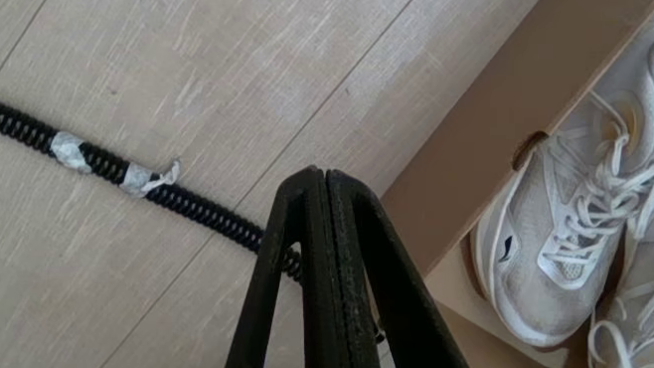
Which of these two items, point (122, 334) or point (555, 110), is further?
point (122, 334)

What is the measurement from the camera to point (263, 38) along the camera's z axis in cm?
47.6

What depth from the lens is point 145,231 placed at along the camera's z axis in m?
0.515

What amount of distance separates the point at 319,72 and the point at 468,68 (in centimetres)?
11.6

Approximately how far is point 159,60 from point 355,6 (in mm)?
148

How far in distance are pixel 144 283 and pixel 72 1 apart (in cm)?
23.3

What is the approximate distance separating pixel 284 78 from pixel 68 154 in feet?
0.559

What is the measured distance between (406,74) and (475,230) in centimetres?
14.0

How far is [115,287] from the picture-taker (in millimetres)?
531

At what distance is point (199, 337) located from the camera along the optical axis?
56.2 centimetres

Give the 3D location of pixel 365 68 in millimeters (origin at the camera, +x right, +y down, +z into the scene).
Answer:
(27, -87, 497)

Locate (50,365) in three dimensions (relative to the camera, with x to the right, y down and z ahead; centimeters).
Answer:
(-24.9, 16.3, 54.9)

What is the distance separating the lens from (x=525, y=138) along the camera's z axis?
1.407ft

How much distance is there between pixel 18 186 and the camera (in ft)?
1.588

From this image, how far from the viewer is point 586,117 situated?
47.8 cm

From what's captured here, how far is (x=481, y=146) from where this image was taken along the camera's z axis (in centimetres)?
46.6

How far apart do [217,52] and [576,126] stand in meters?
0.268

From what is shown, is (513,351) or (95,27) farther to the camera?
(513,351)

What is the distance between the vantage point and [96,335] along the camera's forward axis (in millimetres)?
545

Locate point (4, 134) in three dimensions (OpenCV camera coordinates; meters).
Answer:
(-0.240, -0.037, 0.461)
